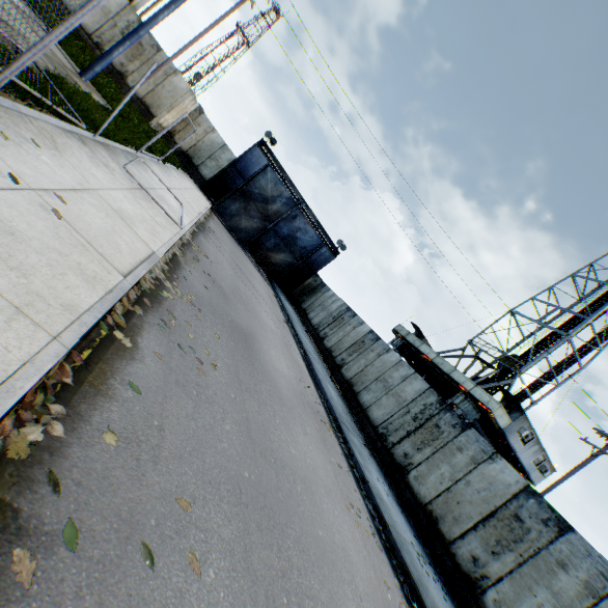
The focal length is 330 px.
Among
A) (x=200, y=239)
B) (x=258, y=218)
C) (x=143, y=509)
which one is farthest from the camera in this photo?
(x=258, y=218)

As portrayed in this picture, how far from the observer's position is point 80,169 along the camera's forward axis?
554cm

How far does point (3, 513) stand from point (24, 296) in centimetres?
155

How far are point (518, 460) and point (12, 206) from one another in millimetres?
28646

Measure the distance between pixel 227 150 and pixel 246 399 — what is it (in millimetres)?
23465

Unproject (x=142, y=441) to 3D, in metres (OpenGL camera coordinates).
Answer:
(-1.44, -1.23, -2.98)

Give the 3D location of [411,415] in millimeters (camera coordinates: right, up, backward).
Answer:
(4297, -4462, -13296)

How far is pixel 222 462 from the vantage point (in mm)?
3858

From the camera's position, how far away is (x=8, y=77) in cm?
428

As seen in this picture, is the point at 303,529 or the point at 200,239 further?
the point at 200,239

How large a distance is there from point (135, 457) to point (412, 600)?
658 cm

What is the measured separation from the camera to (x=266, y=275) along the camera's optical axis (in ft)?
92.2

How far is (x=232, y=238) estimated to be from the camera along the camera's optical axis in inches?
955

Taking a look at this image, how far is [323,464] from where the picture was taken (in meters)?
7.13

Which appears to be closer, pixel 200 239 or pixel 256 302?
pixel 200 239

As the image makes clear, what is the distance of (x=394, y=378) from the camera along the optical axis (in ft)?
50.4

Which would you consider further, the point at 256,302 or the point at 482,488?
the point at 256,302

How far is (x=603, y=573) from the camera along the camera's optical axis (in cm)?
726

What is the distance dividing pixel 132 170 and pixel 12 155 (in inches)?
216

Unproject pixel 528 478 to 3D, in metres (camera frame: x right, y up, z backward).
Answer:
(16.12, -12.55, -23.85)

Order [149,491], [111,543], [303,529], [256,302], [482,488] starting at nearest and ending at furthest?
[111,543] < [149,491] < [303,529] < [482,488] < [256,302]

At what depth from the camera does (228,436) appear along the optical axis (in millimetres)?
4385

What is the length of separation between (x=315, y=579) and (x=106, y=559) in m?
2.86
